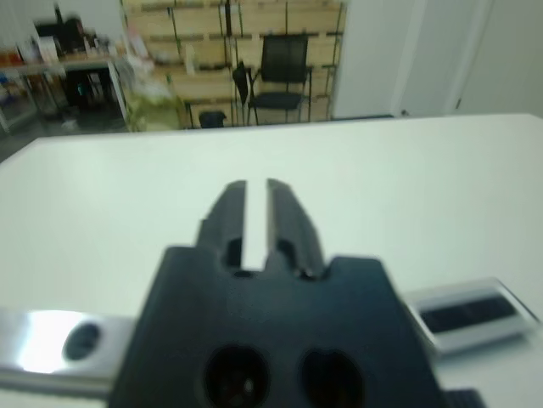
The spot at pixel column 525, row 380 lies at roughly 7.0 inches from the camera.
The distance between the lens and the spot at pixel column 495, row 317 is 8.0 inches.
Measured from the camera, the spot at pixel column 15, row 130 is 109.3 inches away.
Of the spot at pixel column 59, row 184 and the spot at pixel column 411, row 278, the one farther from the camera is the spot at pixel column 59, row 184.
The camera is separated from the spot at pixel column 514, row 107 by 78.8 inches.
